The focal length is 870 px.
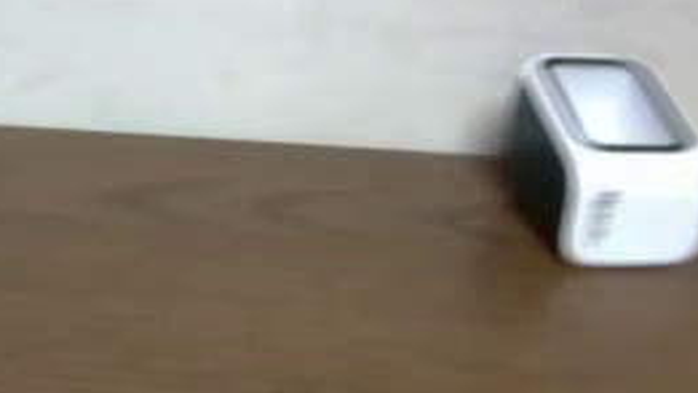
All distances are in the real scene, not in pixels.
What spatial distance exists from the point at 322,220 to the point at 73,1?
22.1 centimetres

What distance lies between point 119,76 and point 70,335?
0.247m

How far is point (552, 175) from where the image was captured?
522 millimetres

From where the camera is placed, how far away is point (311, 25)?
1.927ft

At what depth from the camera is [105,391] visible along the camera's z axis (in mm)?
357

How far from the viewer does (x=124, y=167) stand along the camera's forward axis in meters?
0.555

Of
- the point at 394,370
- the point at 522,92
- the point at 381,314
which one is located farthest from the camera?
the point at 522,92

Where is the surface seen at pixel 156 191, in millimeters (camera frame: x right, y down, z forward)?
(-120, -4, 529)

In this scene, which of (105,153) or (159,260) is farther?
(105,153)

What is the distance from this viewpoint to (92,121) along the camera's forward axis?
597mm

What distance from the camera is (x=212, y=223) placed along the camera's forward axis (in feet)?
1.649

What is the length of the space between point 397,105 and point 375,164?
4.5cm

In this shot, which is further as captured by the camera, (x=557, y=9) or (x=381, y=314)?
(x=557, y=9)

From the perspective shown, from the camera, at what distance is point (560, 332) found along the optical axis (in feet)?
1.476

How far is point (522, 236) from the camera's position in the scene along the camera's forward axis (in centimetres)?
53.9

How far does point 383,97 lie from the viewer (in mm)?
618

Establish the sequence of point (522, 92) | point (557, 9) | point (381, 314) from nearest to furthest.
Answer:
point (381, 314)
point (522, 92)
point (557, 9)

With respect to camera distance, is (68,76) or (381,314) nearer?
(381,314)

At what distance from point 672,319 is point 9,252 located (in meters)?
0.351

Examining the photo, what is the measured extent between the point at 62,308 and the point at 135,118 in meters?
0.222

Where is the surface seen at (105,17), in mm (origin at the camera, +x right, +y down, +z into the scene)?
(-161, -118, 567)

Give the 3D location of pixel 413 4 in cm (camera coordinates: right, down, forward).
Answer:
(3.8, -12.3, 59.1)
